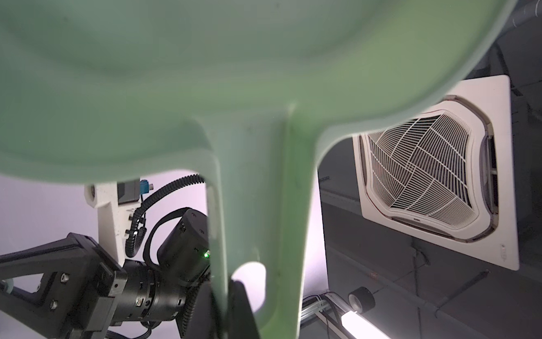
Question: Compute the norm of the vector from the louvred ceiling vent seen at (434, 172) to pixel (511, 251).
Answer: The distance is about 48.2 cm.

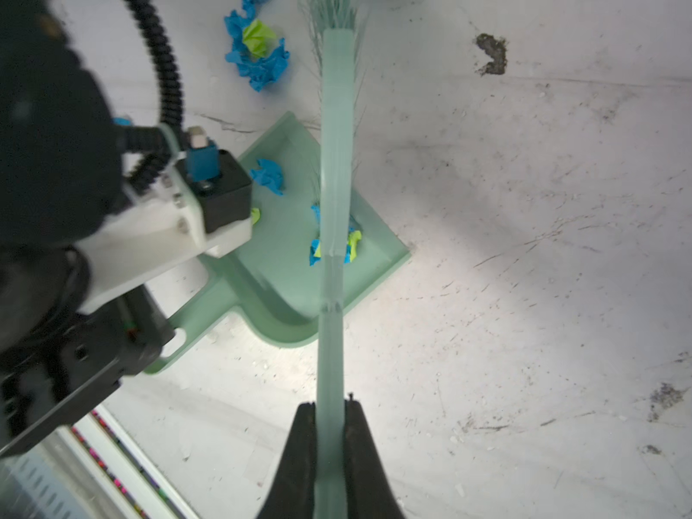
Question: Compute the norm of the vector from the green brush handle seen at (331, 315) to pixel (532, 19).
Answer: The distance is about 25.7 cm.

